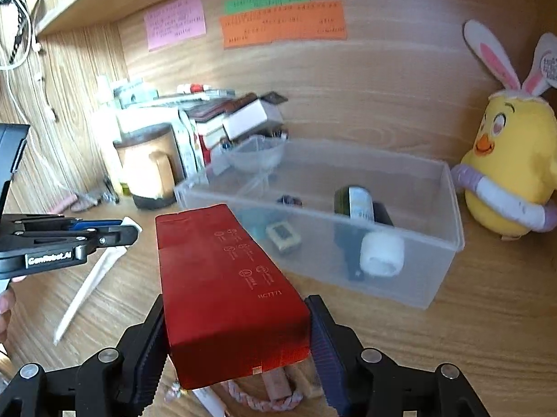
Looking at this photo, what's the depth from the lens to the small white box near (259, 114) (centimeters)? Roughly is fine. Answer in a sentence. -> The depth at the small white box near (259, 114) is 38 cm.
